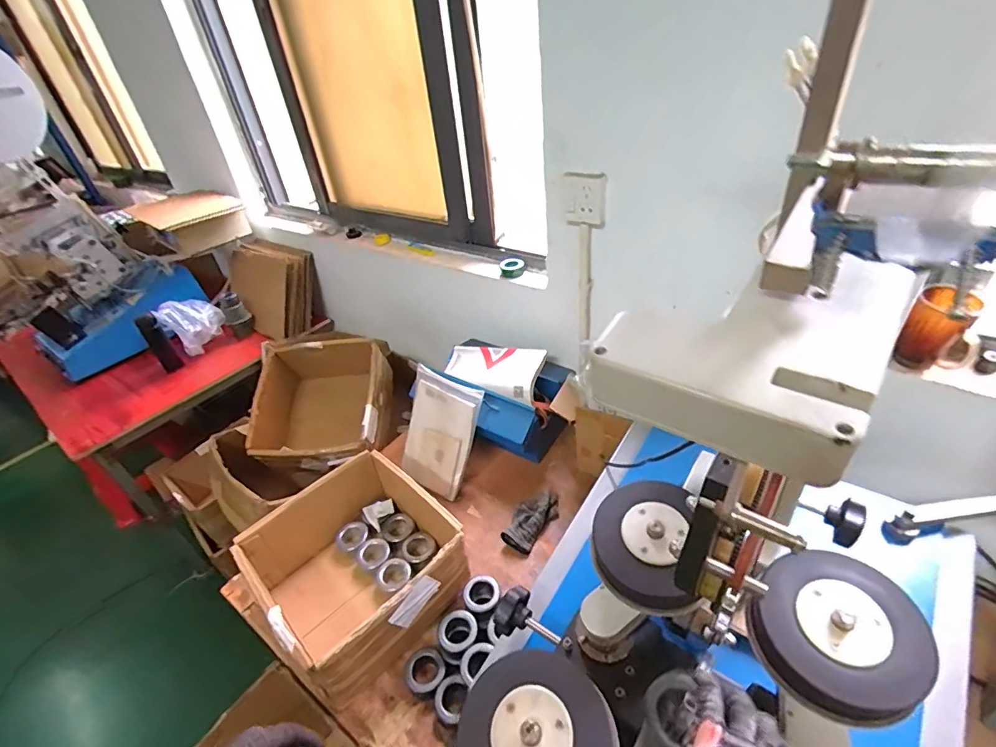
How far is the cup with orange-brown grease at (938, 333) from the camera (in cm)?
72.3
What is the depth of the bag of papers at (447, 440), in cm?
112.8
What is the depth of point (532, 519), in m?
1.01
